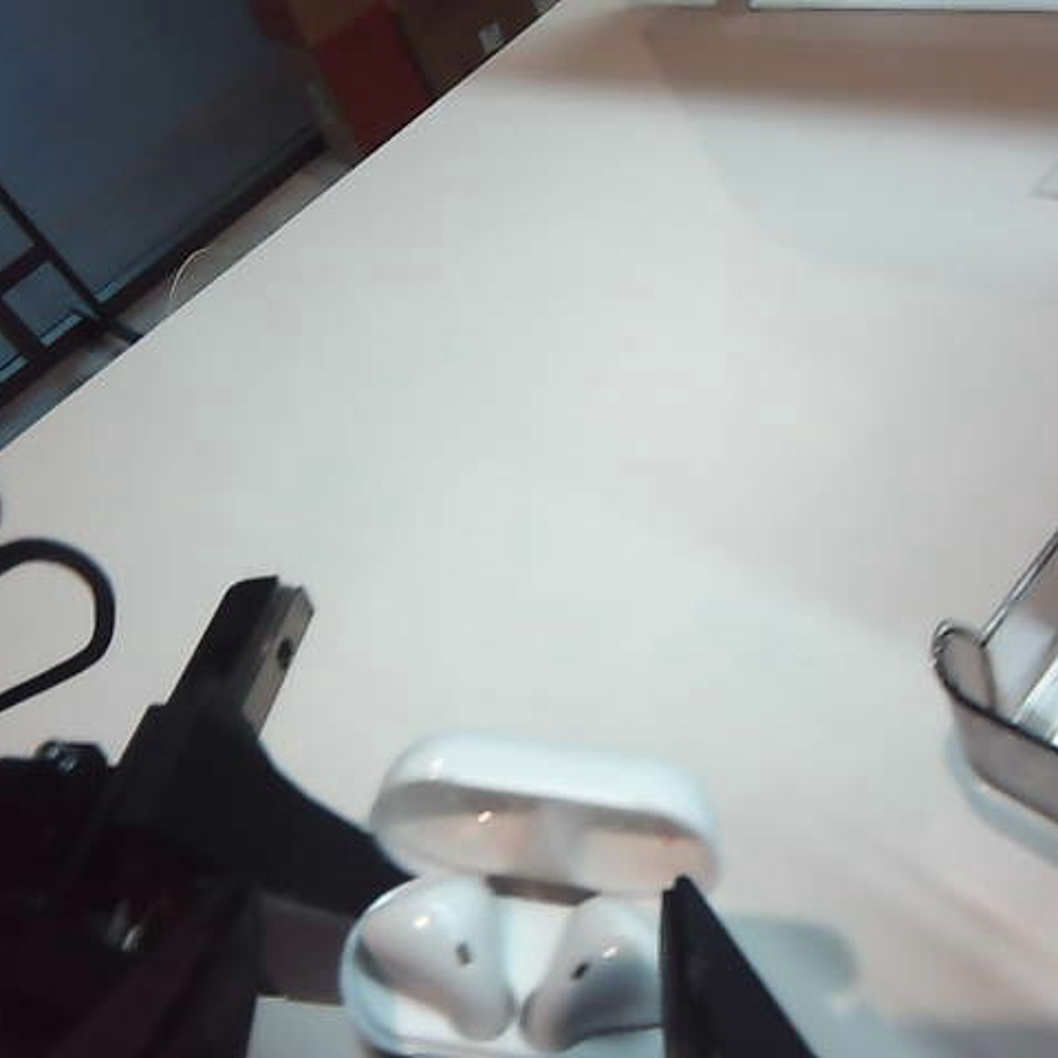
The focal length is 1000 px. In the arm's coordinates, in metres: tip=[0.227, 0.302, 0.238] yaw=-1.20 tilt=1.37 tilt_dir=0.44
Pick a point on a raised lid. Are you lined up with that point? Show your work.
Raised lid: pixel (541, 803)
Where the gripper would land if lowered straight down: (543, 1003)
Error right in the image ≈ 0.000 m
Error up in the image ≈ 0.020 m
Image right, in the arm's axes = (cos(yaw), sin(yaw)) = (cos(-1.20), sin(-1.20)) = (0.362, -0.932)
Image up, in the arm's axes = (-sin(yaw), cos(yaw)) = (0.932, 0.362)
Move = error right · image right + error up · image up = 0.000 · (0.362, -0.932) + 0.020 · (0.932, 0.362) = (0.019, 0.007) m
Goal = tip + move = (0.227, 0.302) + (0.019, 0.007) = (0.246, 0.309) m
Length of the move = √(0.019² + 0.007²) = 0.02025 m
Lined up (within 0.02 m)? 0.02025 ≥ 0.02, so no
